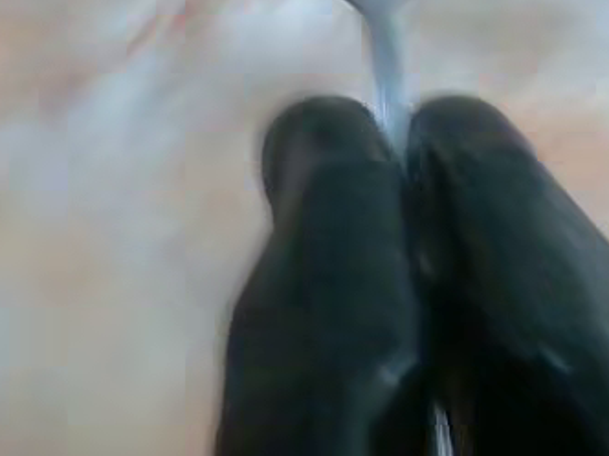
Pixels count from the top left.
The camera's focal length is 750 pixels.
Work out how far point (131,191) is from the camera's viewpoint. In mm, please. Number only.
Answer: 216
Can you tell how far point (6,61) is from the camera (mm)? Number only.
Answer: 251
Report the depth value at point (186,266). In mm, please. Number only.
Answer: 199
Please tell me the depth of point (167,11) as seen from the camera. In mm, please. Number only.
Answer: 295
